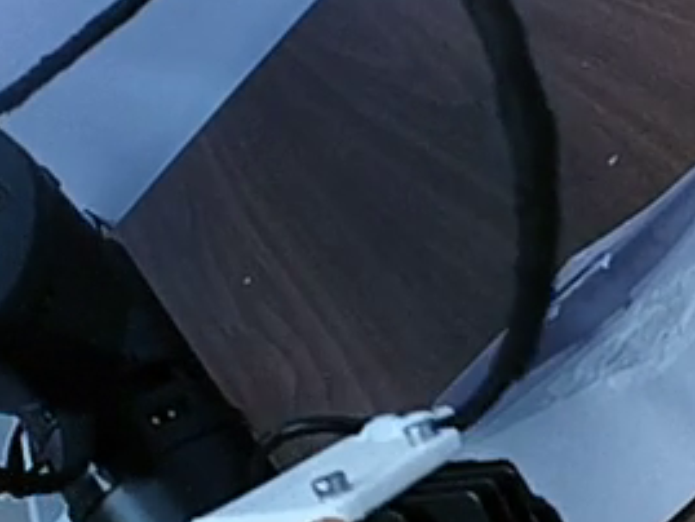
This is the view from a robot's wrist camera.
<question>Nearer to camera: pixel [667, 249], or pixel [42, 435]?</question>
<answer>Pixel [42, 435]</answer>
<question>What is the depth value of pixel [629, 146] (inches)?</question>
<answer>15.8 inches</answer>
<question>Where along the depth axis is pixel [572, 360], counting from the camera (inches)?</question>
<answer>14.1 inches</answer>
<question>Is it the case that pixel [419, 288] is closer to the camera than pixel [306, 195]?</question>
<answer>Yep</answer>
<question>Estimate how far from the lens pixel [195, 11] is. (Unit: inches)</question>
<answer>27.1 inches</answer>
